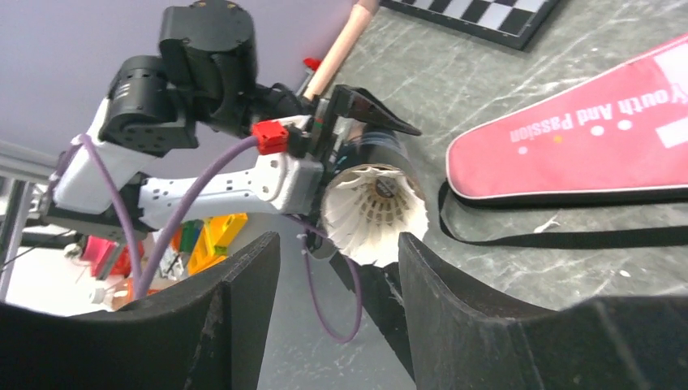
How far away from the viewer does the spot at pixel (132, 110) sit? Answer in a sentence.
The z-distance from the camera to the spot at pixel (132, 110) is 11.5 inches.
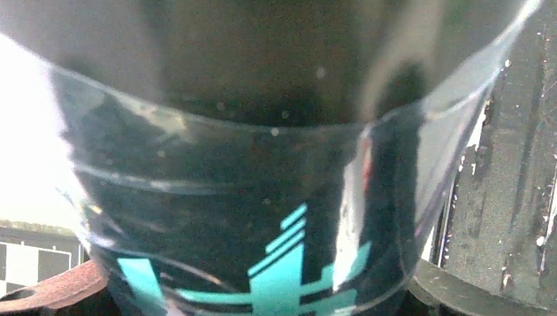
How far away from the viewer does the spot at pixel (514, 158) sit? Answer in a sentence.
The z-distance from the camera to the spot at pixel (514, 158) is 10.2 inches.
